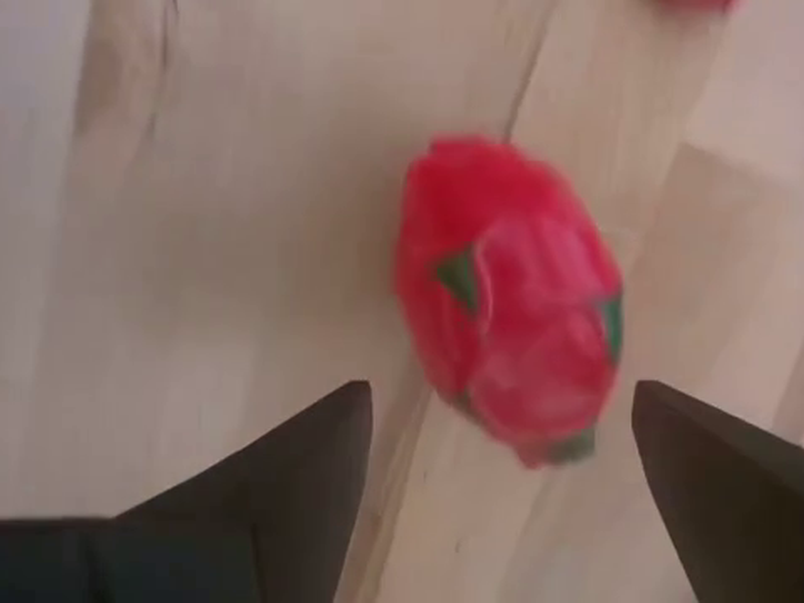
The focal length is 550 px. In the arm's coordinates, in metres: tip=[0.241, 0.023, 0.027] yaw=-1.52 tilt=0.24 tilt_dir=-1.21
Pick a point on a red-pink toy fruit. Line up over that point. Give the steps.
Red-pink toy fruit: at (511, 300)
Spot straight below the gripper: (511, 397)
Error right in the picture ≈ -0.002 m
Error up in the picture ≈ 0.021 m
Picture right, in the arm's axes = (cos(yaw), sin(yaw)) = (cos(-1.52), sin(-1.52)) = (0.051, -0.999)
Picture up, in the arm's axes = (-sin(yaw), cos(yaw)) = (0.999, 0.051)
Move = error right × picture right + error up × picture up = -0.002 × (0.051, -0.999) + 0.021 × (0.999, 0.051) = (0.021, 0.003) m
New position = tip + move = (0.241, 0.023) + (0.021, 0.003) = (0.262, 0.026) m
Length of the move = √(0.021² + 0.003²) = 0.021 m
Already lined up (within 0.02 m)? 0.021 ≥ 0.02, so no
